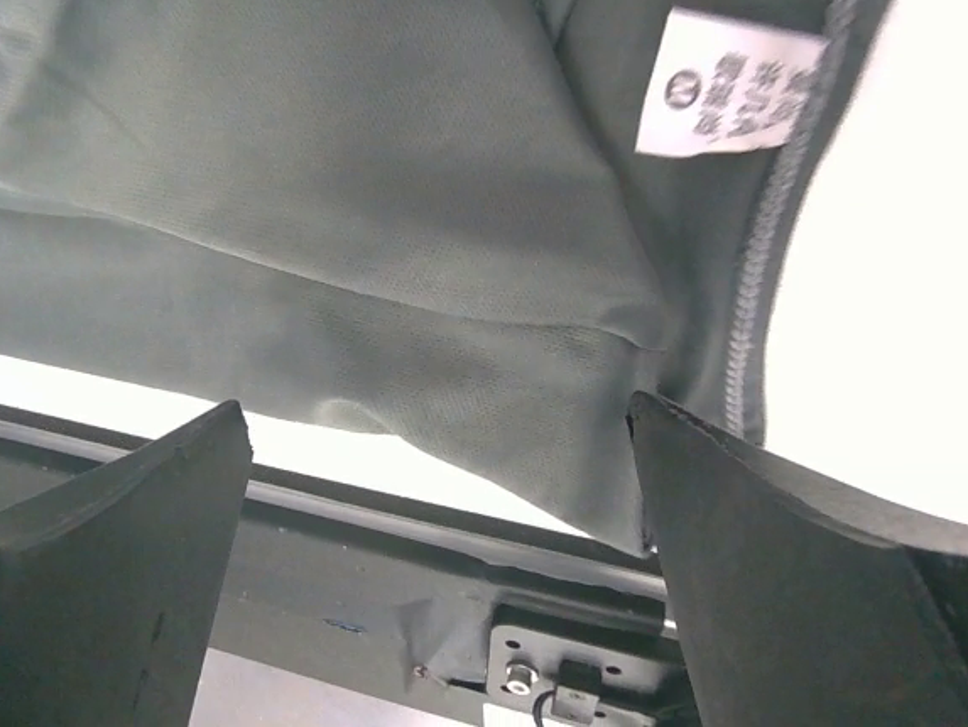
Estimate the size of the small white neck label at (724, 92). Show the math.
True size ≈ 3.1 cm
Opposite edges: (650, 78), (799, 108)
Size in pixels = √((799 - 650)² + (108 - 78)²) = 152 px
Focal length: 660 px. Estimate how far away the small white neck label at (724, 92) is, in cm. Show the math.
Depth = focal length · true size / size in pixels = 660 · 3.1 / 152 = 13.5 cm
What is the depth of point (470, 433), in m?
0.195
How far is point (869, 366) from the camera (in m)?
0.159
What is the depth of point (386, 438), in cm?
22.4
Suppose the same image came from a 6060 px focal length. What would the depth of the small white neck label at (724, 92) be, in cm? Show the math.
Depth = focal length · true size / size in pixels = 6060 · 3.1 / 152 = 123.6 cm
